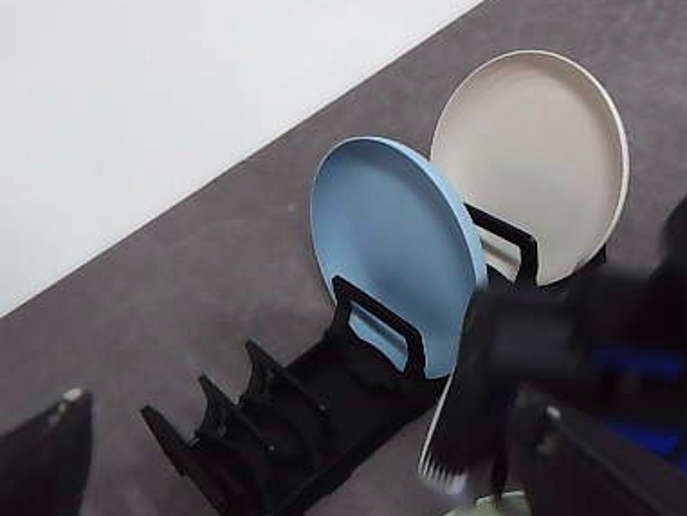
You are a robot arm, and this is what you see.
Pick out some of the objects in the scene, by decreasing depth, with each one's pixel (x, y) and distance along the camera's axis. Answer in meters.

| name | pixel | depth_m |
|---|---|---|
| beige plate | [531, 139] | 0.736 |
| blue plate | [384, 221] | 0.683 |

